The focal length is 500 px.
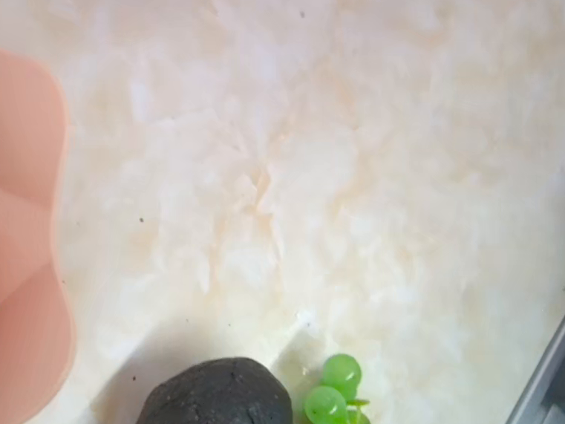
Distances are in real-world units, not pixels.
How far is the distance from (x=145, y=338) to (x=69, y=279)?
1.85 inches

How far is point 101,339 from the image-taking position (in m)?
0.225

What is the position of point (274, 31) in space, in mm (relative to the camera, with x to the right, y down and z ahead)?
(-10, -104, 337)

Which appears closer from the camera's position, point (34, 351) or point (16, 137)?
point (34, 351)

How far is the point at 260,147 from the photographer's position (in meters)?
0.306

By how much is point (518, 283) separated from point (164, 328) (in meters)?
0.247

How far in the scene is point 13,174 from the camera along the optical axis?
18.7 centimetres

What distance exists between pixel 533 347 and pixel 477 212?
8.9 cm

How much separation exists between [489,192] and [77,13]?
28.8 centimetres

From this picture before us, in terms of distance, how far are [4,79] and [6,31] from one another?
0.268ft

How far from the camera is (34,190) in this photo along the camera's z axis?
184 mm

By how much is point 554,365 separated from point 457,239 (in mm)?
100

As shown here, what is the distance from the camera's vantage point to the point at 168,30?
0.298m

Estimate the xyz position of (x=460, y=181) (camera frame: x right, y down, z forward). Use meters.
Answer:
(0.111, -0.016, 0.378)

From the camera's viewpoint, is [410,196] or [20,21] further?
[410,196]

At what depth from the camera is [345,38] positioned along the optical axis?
1.199ft

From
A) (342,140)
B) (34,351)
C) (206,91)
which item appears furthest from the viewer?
(342,140)

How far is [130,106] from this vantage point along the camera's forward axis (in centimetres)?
27.1

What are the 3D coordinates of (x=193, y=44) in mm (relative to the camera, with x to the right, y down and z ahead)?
(-55, -91, 304)

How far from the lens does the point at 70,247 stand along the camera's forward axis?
0.231m

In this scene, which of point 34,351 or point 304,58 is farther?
point 304,58

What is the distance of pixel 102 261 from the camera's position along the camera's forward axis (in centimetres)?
23.8

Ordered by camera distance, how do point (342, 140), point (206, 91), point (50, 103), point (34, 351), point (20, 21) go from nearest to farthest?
1. point (34, 351)
2. point (50, 103)
3. point (20, 21)
4. point (206, 91)
5. point (342, 140)
